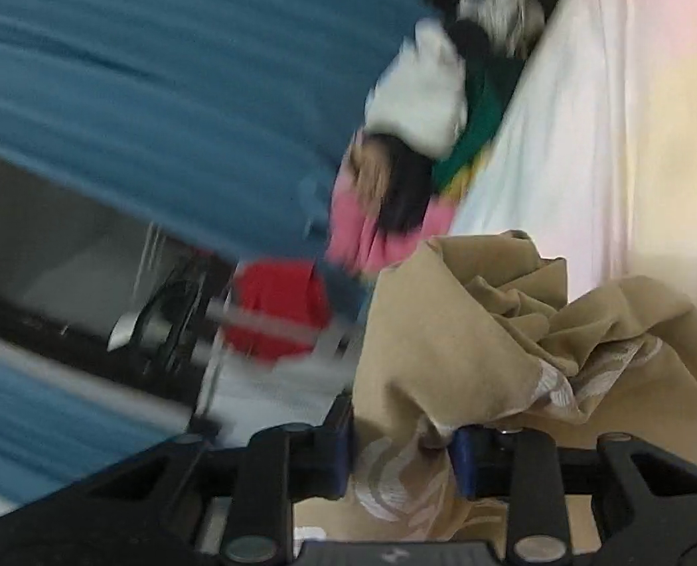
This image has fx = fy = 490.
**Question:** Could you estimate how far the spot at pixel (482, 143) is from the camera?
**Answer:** 1.02 m.

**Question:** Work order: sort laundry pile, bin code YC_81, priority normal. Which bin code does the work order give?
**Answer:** The work order gives bin code YC_81.

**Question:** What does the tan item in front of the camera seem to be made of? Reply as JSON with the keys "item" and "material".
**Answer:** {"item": "tan item", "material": "fabric"}

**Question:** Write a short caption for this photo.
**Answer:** Gripper holding tan fabric, seen from the wrist camera

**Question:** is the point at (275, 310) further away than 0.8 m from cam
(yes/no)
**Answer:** Yes.

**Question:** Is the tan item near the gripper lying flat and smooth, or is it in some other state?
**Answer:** It is crumpled and bunched up, with many folds.

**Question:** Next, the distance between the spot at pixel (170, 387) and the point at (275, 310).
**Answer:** Estimated: 0.83 m.

